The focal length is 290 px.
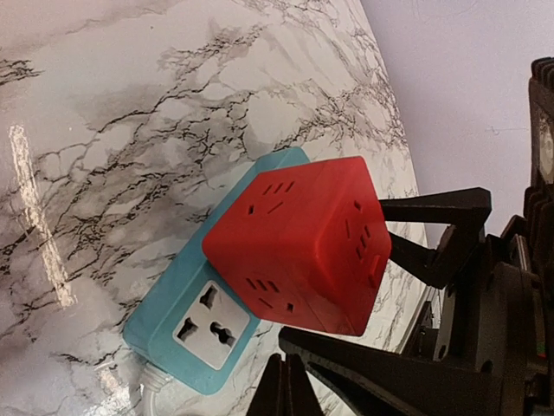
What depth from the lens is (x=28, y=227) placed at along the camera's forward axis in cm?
9.4

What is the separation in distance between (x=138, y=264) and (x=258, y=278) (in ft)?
0.215

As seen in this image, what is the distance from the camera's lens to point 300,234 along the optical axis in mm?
96

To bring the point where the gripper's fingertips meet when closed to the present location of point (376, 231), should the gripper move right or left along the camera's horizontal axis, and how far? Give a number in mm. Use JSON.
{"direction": "right", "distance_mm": 41}

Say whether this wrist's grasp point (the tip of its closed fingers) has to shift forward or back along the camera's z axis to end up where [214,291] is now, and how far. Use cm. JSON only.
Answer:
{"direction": "forward", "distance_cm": 4.0}

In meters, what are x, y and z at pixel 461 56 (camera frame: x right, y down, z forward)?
(0.343, -0.300, 0.432)

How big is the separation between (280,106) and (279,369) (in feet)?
0.679

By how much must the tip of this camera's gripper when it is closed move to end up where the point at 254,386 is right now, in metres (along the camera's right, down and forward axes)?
(-0.020, 0.066, 0.086)

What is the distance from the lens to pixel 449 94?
0.471 meters

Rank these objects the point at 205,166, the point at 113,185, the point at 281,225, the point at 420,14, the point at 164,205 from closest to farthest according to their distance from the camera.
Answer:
the point at 281,225 < the point at 113,185 < the point at 164,205 < the point at 205,166 < the point at 420,14

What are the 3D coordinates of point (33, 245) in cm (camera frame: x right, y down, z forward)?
(-10.8, 1.4, 9.5)

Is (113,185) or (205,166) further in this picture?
(205,166)

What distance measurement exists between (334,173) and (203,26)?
15.6 centimetres

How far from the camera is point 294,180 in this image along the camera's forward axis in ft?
0.418

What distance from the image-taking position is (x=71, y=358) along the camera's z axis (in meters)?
0.099

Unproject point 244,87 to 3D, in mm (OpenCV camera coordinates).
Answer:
(-29, -94, 205)

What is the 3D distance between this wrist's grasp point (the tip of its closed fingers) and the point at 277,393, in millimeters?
26

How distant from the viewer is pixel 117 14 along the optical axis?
0.128m

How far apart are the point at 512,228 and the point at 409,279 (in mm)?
354

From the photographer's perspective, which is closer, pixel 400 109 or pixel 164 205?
pixel 164 205

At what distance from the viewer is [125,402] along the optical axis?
11.3cm

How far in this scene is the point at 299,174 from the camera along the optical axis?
13.0 cm

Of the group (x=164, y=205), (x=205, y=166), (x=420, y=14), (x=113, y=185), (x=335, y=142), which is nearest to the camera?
(x=113, y=185)

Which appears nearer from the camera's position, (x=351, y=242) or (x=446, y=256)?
(x=351, y=242)

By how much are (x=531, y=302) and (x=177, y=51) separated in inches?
8.94

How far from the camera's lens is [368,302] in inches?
4.67

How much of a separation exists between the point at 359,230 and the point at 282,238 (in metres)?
0.034
